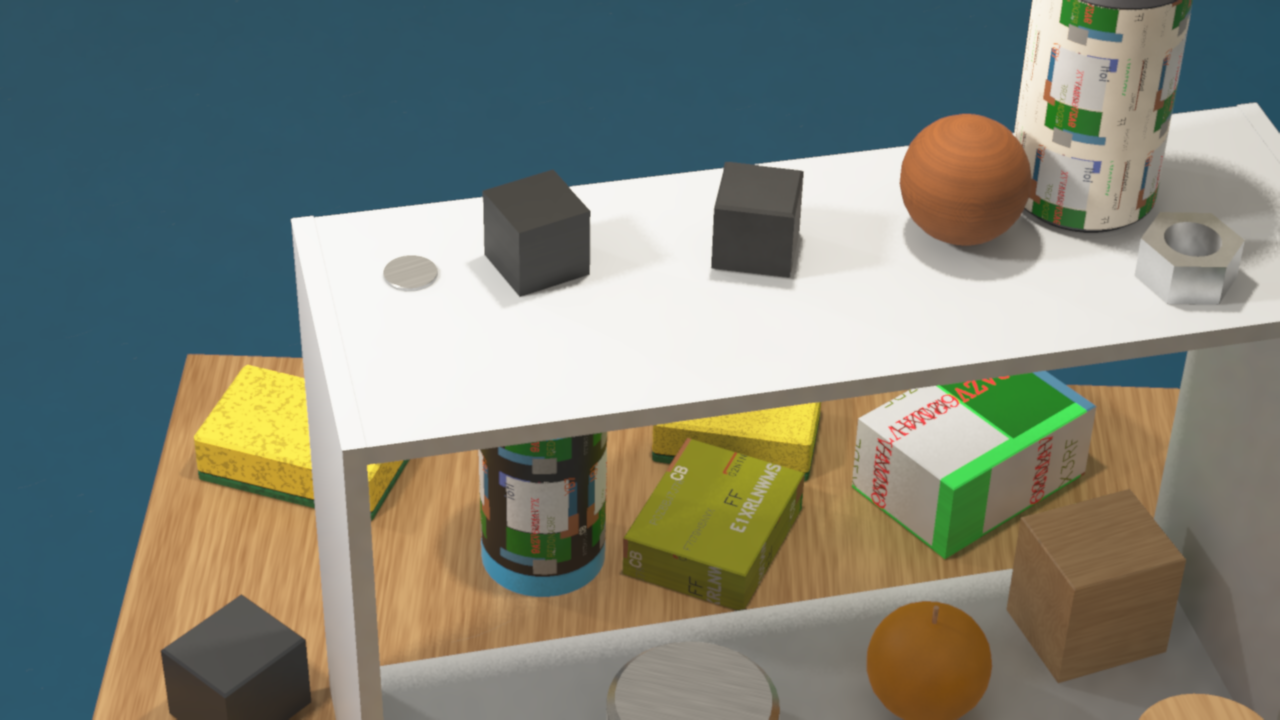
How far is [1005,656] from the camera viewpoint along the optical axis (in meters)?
1.330

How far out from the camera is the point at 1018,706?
1.303m

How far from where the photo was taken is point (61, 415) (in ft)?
8.028

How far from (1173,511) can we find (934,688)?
18.7cm

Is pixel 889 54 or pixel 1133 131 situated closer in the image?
pixel 1133 131

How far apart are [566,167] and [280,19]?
17.52 inches

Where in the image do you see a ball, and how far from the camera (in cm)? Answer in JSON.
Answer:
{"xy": [965, 179], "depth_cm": 108.5}

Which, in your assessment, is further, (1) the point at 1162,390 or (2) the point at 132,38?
(2) the point at 132,38

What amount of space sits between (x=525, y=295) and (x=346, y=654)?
18.9 centimetres

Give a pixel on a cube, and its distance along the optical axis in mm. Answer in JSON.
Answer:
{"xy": [757, 219], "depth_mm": 1085}

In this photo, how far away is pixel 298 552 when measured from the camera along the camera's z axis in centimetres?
139.3

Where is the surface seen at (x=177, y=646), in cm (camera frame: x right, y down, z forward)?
(-22.9, 14.2, 127.1)

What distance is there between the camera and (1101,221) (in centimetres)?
112.4

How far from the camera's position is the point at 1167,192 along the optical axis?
45.57 inches

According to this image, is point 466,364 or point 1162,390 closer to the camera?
point 466,364

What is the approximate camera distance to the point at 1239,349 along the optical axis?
124.6 cm

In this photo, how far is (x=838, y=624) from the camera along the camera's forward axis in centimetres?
134.6

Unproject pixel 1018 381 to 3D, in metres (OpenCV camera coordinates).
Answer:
(0.211, 0.012, 1.435)

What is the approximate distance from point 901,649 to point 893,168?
0.248 meters
